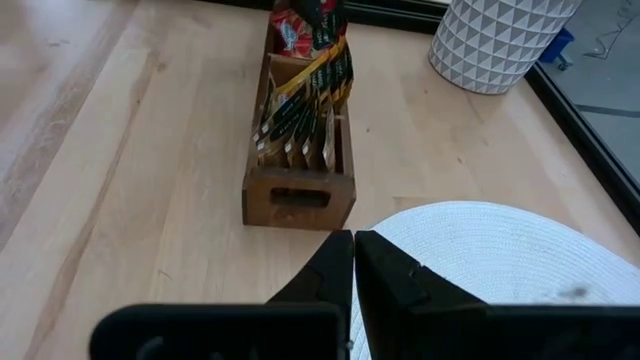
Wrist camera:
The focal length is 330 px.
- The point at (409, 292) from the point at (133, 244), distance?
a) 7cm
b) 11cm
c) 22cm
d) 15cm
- c) 22cm
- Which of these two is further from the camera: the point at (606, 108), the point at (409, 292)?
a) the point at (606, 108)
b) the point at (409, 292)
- a) the point at (606, 108)
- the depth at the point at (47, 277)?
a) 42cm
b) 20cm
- b) 20cm
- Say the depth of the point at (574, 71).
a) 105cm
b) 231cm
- b) 231cm
